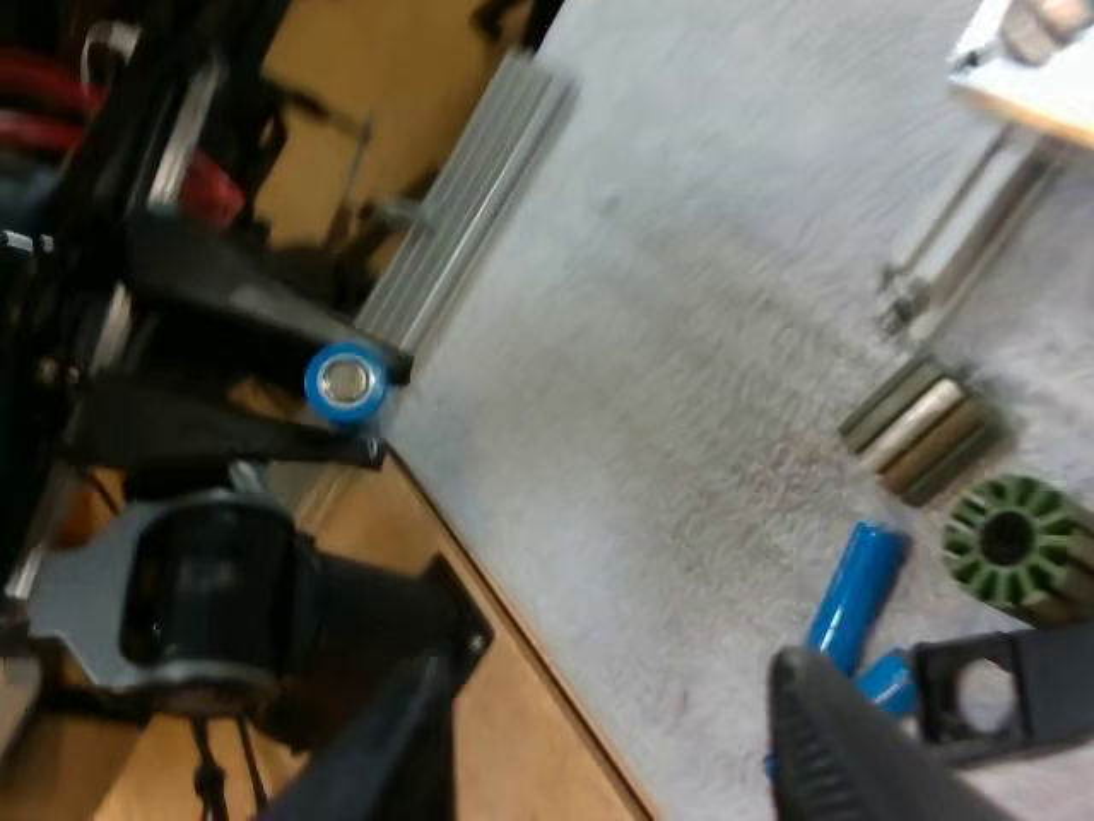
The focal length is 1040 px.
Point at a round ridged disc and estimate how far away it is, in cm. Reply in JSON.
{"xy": [1019, 539], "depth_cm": 30.8}
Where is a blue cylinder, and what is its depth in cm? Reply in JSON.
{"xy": [876, 551], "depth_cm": 36.6}
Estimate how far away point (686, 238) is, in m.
0.521
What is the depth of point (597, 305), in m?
0.556
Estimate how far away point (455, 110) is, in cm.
225.6
